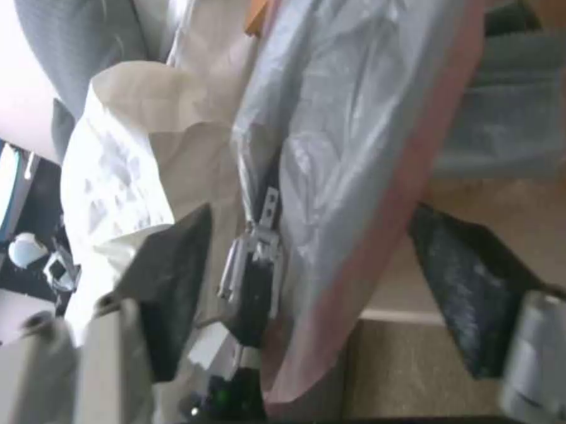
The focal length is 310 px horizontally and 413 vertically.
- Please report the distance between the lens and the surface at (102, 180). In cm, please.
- About 39.0 centimetres from the camera.
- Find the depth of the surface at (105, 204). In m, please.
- The surface at (105, 204) sits about 0.406 metres away.
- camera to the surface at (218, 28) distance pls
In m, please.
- About 0.578 metres.
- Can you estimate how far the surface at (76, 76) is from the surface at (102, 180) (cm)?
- They're about 26.5 centimetres apart.
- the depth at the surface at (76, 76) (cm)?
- It's 55.1 centimetres away.
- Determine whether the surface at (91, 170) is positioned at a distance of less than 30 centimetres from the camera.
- No
